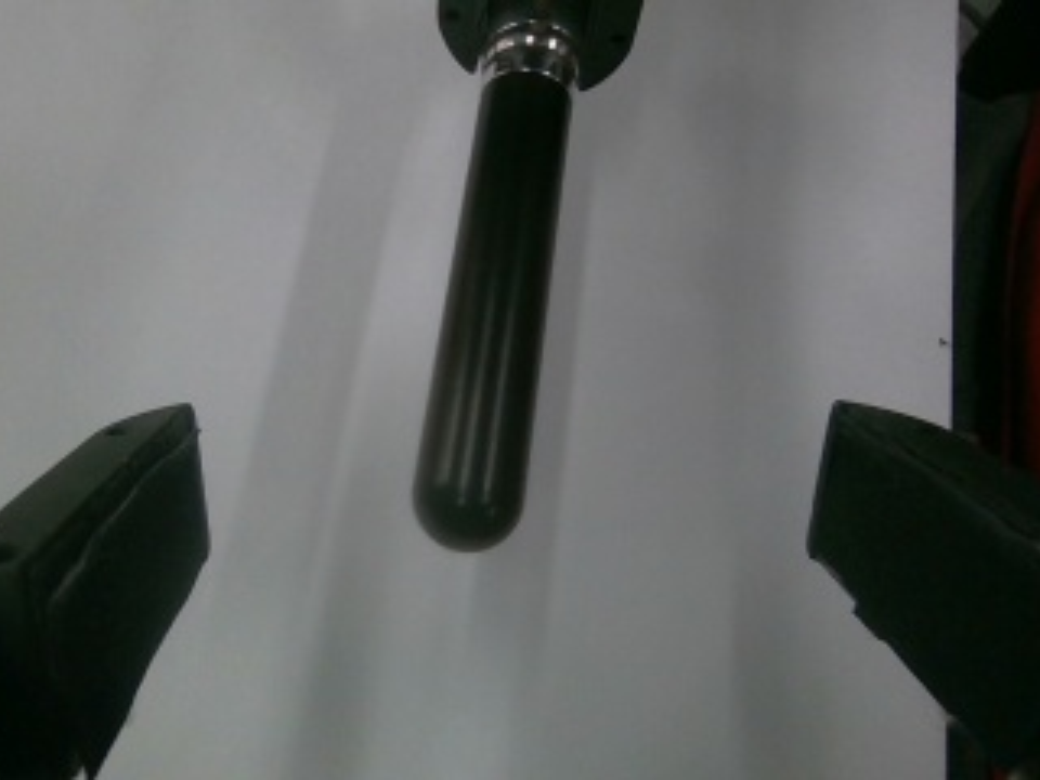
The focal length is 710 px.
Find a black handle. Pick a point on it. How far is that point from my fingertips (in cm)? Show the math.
Where the fingertips would meet: at (496, 436), depth ≈ 11.4 cm
Black handle: at (479, 407), depth ≈ 9.8 cm
Forward = object depth - fingertip depth = 9.8 - 11.4 = -1.6 cm
Right of the fingertips ≈ -0.4 cm
Down from the fingertips ≈ -0.5 cm
Total distance = sqrt(forward^2 + right^2 + down^2) = sqrt((-1.6)^2 + (-0.4)^2 + (-0.5)^2) = 1.7 cm
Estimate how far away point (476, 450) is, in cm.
9.6
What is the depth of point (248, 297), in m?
0.18
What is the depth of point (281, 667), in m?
0.15
